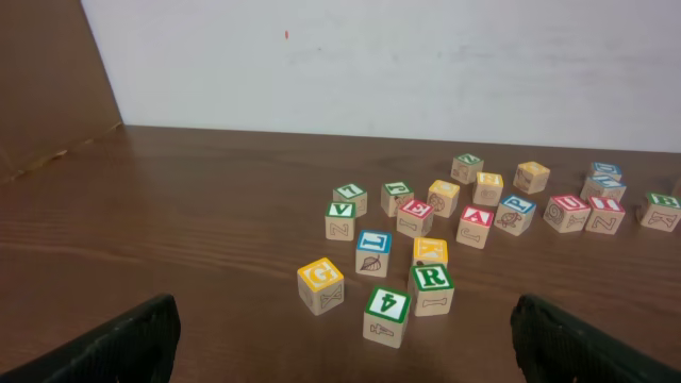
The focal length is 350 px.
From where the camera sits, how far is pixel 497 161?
0.535 metres

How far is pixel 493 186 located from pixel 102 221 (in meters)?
0.468

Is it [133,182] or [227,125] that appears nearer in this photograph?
[133,182]

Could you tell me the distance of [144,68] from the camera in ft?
2.049

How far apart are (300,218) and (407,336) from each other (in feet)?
0.619

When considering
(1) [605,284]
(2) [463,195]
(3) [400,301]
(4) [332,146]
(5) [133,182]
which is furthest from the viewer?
(4) [332,146]

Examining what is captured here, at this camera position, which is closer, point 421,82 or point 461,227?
point 461,227

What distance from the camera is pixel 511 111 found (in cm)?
56.2

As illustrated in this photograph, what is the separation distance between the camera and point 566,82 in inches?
20.71

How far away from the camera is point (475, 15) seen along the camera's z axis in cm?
49.7

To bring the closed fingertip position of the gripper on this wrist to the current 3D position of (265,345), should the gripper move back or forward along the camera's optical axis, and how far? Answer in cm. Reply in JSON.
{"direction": "forward", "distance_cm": 17.3}

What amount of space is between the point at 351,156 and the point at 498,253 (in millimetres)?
271

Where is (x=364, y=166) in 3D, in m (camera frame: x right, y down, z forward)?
(0.032, -0.038, 0.521)

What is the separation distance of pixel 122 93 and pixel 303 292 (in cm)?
59.9

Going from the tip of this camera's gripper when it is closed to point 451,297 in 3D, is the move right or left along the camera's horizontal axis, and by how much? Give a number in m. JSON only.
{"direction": "right", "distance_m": 0.090}

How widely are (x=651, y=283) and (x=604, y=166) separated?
0.185m

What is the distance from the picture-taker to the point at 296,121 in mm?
631

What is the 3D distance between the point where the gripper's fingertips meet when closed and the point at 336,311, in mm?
212

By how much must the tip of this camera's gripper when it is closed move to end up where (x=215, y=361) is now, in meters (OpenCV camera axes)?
(-0.094, 0.093, 0.161)

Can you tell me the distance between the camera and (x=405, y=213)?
0.369 metres

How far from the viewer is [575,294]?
0.309m

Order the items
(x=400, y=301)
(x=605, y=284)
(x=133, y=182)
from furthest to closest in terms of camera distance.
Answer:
(x=133, y=182)
(x=605, y=284)
(x=400, y=301)

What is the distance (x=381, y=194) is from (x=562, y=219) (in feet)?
0.657

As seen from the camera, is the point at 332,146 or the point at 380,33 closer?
the point at 380,33

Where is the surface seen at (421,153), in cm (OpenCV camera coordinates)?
(12.8, -6.2, 56.0)

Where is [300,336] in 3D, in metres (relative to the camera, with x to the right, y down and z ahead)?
(-0.034, 0.115, 0.274)

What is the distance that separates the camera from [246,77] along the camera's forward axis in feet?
1.973
